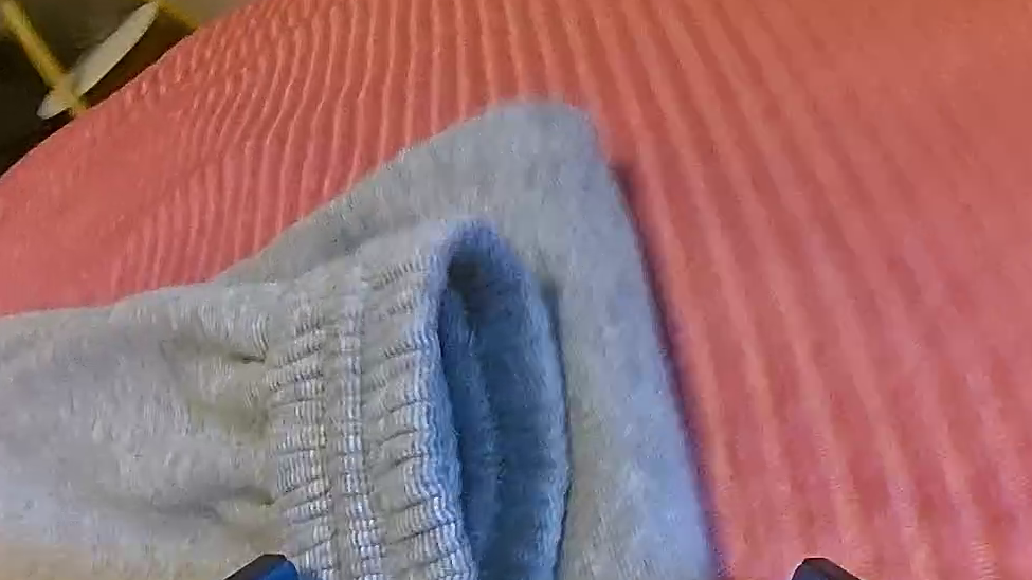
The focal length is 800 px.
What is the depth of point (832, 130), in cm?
22.2
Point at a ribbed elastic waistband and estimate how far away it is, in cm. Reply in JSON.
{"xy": [374, 468], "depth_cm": 13.1}
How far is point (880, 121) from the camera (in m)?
0.216
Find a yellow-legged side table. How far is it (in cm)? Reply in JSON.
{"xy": [102, 61], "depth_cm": 153.3}
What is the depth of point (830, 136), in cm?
22.1
